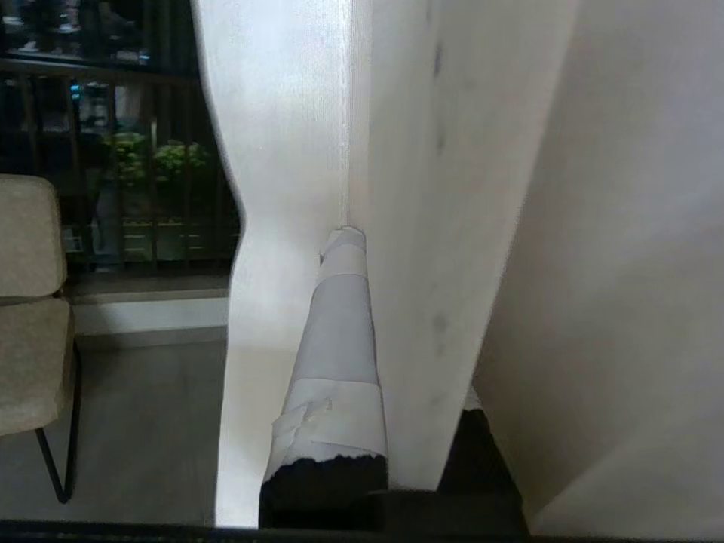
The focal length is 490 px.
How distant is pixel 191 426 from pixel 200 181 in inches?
33.79

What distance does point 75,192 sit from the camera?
5.237 feet

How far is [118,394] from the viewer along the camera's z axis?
5.387ft

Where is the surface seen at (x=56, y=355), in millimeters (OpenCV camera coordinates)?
(-819, 226, 1244)

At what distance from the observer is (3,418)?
3.515 feet

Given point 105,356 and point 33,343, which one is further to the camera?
point 105,356

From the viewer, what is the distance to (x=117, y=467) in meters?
1.399

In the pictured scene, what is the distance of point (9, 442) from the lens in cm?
139.5

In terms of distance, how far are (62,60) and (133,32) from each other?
23.0 cm

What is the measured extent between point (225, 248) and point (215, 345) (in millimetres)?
394

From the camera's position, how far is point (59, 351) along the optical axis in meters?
1.255

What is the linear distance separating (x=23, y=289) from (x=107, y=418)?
1.613 ft

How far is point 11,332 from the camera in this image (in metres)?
1.297

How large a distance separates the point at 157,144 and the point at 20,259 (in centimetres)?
56.3

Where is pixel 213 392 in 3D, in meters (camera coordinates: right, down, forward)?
(-0.539, 0.437, 1.719)

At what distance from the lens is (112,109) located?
1.519m

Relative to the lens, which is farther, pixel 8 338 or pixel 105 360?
pixel 105 360

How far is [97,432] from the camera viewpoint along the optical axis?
1.496 metres

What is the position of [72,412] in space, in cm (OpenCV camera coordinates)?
(-95.4, 46.3, 152.6)

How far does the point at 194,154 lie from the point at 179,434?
0.956 metres

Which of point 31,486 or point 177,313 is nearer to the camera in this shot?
point 31,486
